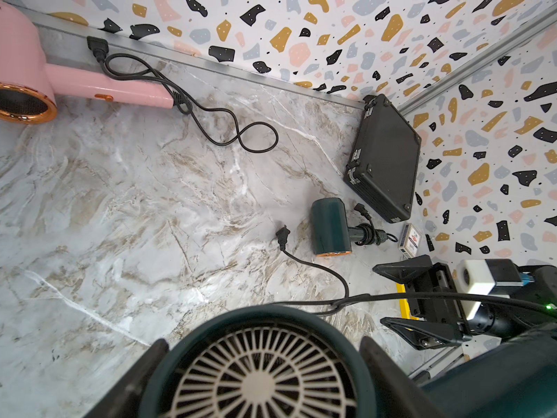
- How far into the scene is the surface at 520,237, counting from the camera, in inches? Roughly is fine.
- 26 in
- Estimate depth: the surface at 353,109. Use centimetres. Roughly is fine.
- 73 cm
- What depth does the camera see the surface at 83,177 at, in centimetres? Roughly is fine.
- 32 cm
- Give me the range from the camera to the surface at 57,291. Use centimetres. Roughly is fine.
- 28 cm
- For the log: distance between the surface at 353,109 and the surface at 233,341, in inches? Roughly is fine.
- 30 in
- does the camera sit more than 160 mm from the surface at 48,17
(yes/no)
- yes
